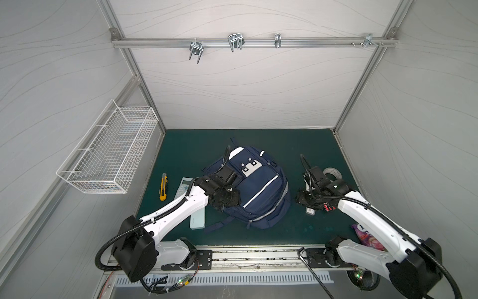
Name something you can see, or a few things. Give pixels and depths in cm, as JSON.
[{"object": "mint green pencil case", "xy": [198, 219], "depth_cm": 83.9}, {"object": "white wire basket", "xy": [125, 133], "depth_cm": 78.0}, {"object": "green mat", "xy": [174, 144], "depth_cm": 120.2}]
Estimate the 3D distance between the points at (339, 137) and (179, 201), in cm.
116.9
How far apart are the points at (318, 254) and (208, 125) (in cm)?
94.6
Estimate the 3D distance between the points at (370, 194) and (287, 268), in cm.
60.1
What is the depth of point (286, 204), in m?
0.862
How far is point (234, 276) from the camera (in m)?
0.720
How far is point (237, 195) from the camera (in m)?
0.714
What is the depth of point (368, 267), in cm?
55.1
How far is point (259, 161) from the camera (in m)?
0.995
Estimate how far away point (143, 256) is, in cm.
39.5
